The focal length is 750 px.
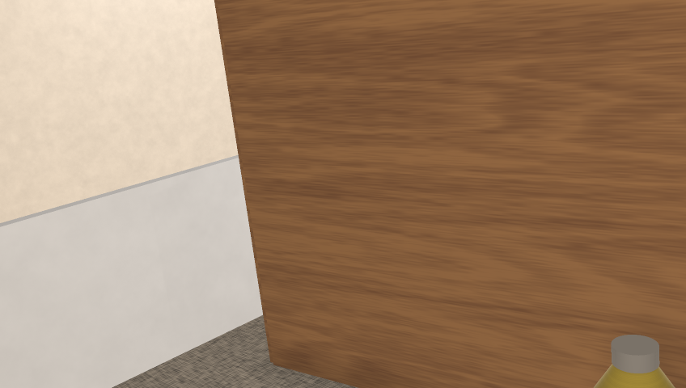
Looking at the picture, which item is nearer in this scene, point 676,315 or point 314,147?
point 676,315

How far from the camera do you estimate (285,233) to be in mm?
738

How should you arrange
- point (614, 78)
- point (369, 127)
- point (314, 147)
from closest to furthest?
point (614, 78) → point (369, 127) → point (314, 147)

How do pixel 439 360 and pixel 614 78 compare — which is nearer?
pixel 614 78

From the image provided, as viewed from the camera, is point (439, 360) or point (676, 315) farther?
point (439, 360)

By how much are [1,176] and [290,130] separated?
9.267 feet

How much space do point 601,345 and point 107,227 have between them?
72.8 centimetres

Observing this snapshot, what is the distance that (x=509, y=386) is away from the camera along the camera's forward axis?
630mm

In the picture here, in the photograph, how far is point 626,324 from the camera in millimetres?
552

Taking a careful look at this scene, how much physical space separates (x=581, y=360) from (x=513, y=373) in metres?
0.063

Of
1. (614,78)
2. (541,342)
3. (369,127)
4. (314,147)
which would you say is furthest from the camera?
(314,147)

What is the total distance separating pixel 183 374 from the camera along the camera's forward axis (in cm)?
80.7

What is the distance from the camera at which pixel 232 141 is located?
377.5 centimetres

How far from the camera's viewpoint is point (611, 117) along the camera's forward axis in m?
0.517

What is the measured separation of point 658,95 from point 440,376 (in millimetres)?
312

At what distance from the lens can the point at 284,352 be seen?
788mm

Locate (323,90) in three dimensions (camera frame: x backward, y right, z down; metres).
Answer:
(-0.660, -0.017, -0.091)

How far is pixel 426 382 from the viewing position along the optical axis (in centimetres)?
68.3

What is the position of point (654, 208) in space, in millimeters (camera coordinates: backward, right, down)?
(-517, 215, 10)

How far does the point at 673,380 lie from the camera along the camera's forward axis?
543 millimetres

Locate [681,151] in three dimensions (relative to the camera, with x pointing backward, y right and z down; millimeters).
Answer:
(-496, 224, -28)

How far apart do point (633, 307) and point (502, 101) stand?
0.178 meters

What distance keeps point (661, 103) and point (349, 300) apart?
0.337m
